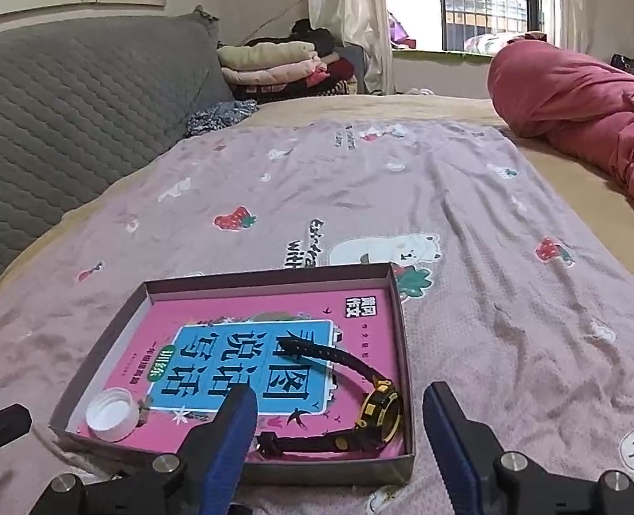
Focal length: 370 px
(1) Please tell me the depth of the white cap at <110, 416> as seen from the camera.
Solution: around 25.9cm
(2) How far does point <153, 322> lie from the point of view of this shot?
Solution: around 38.8cm
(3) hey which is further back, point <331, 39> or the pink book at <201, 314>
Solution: point <331, 39>
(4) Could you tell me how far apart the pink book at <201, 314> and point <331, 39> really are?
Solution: around 240.6cm
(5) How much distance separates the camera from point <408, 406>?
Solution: around 22.3cm
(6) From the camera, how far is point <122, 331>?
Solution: around 36.4cm
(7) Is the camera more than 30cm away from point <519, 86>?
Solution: yes
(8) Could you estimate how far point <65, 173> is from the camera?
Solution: around 78.1cm
